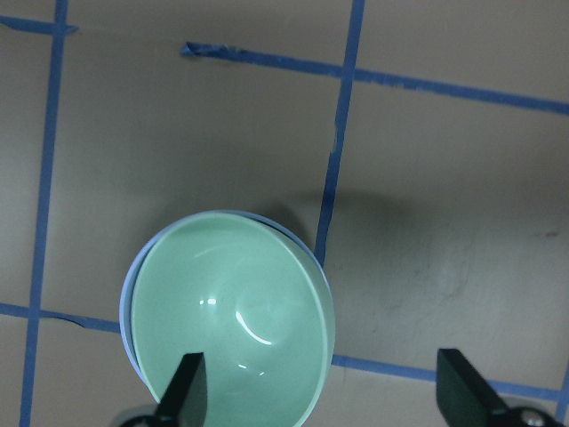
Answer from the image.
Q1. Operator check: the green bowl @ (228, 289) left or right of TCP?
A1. Left.

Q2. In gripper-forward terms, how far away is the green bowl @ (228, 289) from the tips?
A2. About 7.0 inches.

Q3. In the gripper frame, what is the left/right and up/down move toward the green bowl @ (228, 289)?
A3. Left by 2.4 inches and down by 0.9 inches.

